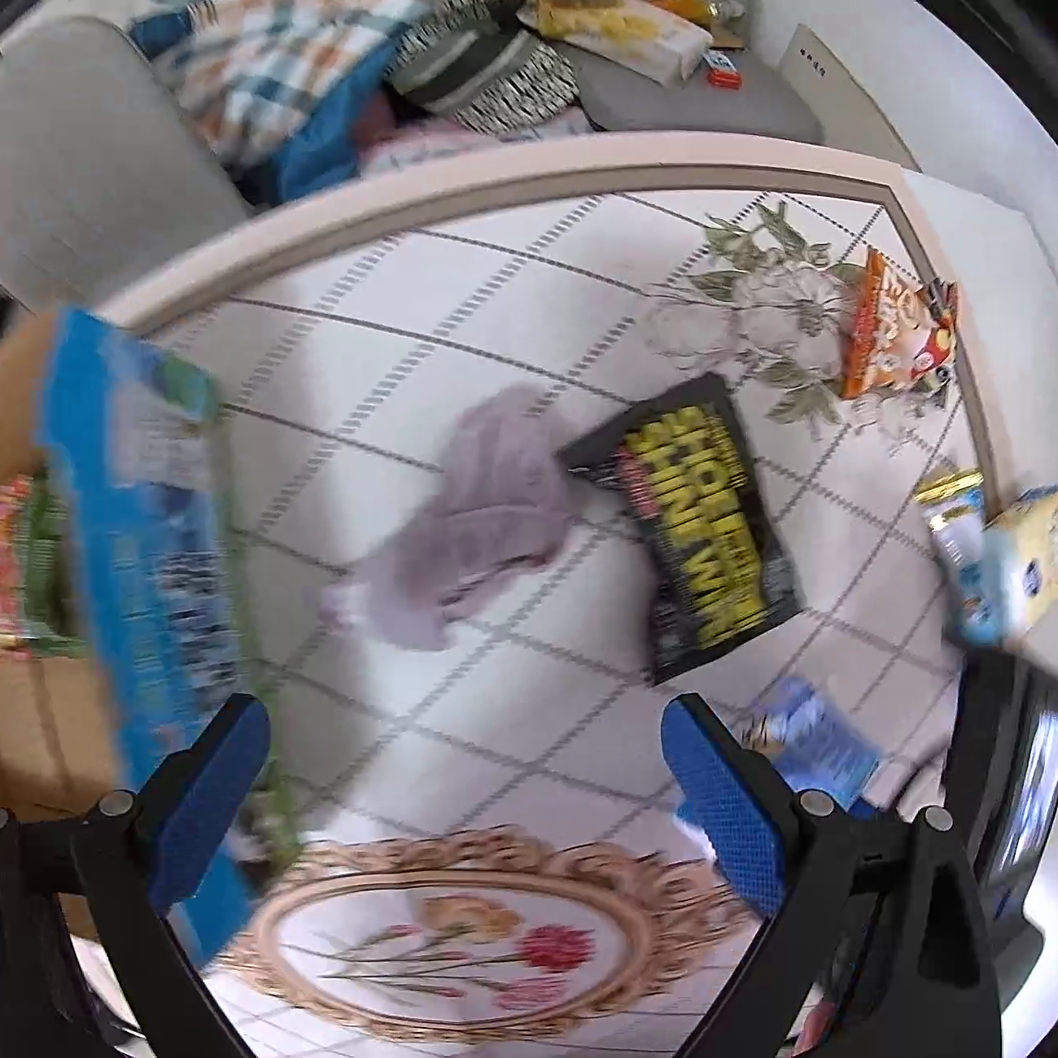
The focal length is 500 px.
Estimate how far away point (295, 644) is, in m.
0.212
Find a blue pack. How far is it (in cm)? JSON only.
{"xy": [150, 530], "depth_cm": 15.2}
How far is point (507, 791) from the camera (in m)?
0.205
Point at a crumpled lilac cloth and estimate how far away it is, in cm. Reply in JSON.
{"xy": [476, 522], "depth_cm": 20.1}
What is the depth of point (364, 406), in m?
0.204
